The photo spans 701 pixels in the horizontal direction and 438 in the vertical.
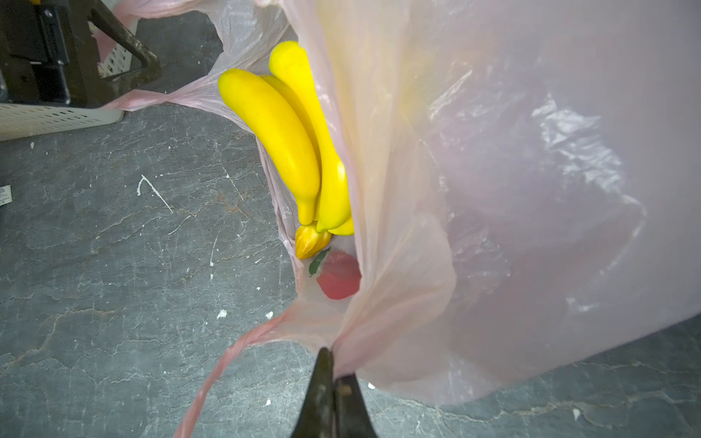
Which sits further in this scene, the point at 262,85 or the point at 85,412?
the point at 85,412

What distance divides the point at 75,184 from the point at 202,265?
217 mm

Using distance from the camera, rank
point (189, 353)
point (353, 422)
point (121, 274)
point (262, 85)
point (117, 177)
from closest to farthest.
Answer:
point (353, 422) → point (262, 85) → point (189, 353) → point (121, 274) → point (117, 177)

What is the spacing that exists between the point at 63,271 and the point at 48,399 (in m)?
0.128

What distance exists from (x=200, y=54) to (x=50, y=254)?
0.982ft

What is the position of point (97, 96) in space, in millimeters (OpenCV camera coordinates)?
(-143, -68, 146)

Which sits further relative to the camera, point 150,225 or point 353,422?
point 150,225

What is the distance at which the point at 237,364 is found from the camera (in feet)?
0.785

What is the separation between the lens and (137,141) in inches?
12.39

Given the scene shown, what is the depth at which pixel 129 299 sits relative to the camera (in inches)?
10.70

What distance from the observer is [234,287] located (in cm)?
25.6

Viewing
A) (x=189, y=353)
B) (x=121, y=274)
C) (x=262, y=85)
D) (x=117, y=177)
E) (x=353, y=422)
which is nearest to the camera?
(x=353, y=422)

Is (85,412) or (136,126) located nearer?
(85,412)

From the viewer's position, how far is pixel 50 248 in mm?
302

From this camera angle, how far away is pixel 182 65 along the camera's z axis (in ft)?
1.074

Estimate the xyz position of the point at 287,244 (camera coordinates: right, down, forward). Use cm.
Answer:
(-5.2, 2.5, 25.5)

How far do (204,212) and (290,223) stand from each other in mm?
104

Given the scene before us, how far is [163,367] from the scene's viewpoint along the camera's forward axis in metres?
0.251

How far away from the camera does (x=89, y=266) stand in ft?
0.948

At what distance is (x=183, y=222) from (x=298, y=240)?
0.158m

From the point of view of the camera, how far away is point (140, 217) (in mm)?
291

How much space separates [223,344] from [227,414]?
0.191 feet

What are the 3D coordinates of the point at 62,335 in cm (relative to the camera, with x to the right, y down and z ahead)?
(-31.0, 12.3, 27.6)
